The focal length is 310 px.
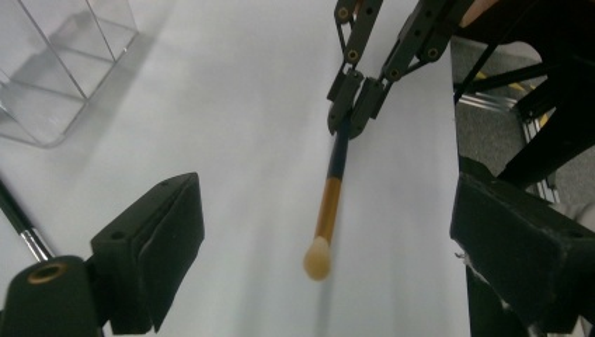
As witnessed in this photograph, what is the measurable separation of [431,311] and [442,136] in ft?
0.482

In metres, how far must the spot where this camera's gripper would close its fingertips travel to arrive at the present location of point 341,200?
0.113

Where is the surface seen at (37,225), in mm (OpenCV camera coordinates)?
(-156, 34, 181)

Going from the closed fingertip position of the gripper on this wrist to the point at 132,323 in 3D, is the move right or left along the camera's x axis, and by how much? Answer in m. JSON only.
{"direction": "left", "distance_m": 0.045}

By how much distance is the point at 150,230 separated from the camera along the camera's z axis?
6.7 cm

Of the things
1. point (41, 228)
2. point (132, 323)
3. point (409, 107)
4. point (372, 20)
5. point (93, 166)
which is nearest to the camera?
point (132, 323)

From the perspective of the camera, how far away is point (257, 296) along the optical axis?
0.604 feet

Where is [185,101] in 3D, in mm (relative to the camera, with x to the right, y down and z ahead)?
(-88, -53, 238)

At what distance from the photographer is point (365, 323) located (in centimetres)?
18.8

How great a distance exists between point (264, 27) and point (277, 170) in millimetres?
153

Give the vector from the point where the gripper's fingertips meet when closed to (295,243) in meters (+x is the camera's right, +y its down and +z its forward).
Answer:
(-0.011, 0.042, 0.090)

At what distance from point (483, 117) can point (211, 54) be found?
1377 millimetres

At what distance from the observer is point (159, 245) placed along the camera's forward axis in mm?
69

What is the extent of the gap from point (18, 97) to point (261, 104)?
5.91 inches

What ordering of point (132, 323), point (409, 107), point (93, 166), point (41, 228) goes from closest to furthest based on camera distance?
point (132, 323) < point (41, 228) < point (93, 166) < point (409, 107)

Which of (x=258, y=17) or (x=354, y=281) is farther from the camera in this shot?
(x=258, y=17)

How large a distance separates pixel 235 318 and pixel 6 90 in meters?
0.175

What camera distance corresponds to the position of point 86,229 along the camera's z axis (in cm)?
18.4

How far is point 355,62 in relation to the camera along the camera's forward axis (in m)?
0.169

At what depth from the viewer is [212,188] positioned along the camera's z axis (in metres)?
0.210

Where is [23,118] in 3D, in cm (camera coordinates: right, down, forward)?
(-16.0, -2.9, 17.5)

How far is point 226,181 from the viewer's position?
0.704ft

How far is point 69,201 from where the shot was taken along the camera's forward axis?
7.47 inches

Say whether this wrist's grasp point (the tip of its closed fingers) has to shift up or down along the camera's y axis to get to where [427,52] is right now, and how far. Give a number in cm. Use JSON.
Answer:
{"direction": "up", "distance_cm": 7.0}

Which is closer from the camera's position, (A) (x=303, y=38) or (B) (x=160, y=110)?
(B) (x=160, y=110)

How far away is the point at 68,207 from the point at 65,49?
0.321 ft

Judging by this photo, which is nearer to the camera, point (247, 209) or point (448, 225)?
point (247, 209)
